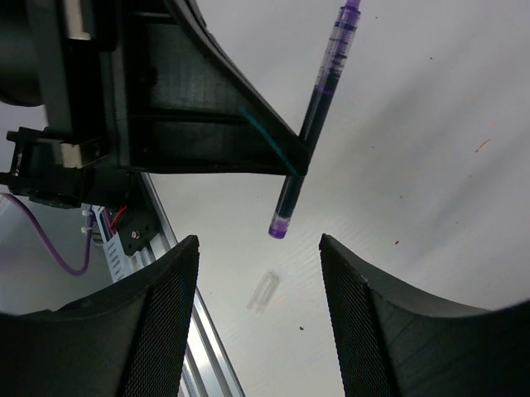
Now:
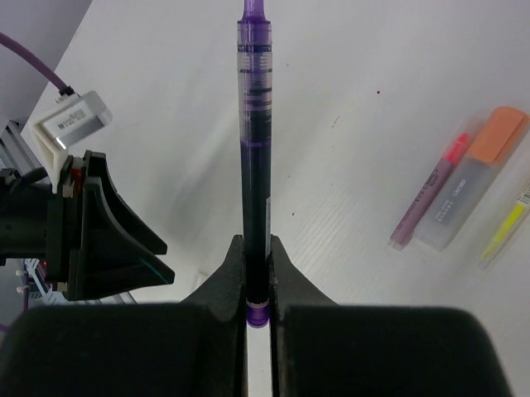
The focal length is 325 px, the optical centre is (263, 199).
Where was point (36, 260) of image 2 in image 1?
[102, 206]
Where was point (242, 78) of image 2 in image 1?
moved
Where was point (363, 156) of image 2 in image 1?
[511, 199]
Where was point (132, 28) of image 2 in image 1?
out of view
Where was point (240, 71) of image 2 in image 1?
moved
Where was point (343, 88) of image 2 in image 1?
[504, 104]
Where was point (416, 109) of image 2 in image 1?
out of view
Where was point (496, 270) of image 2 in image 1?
out of view
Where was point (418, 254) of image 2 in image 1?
out of view
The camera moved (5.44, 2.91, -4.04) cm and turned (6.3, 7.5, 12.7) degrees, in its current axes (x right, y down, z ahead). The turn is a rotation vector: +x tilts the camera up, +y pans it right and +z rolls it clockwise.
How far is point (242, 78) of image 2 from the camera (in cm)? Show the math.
Match in image 1: it moved, so can't triangulate
Estimated depth ≈ 8.7 cm
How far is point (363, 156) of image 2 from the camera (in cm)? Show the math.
Match in image 1: (511, 199)
Lens distortion: small
Corrected for the turn = (511, 199) rotated by (-6.3, -7.5, -12.7) degrees = (448, 188)
Disparity in x = 448 − 363 = 85 px
Pixels from centre = 448 − 263 = 185 px
Depth = (focal length × move right − pixels from centre × move ahead) / disparity = (325 × 5.44 − 185 × (-4.04)) / 85 = (1768 − (-747.4)) / 85 = 2515.4 / 85 = 29.6 cm
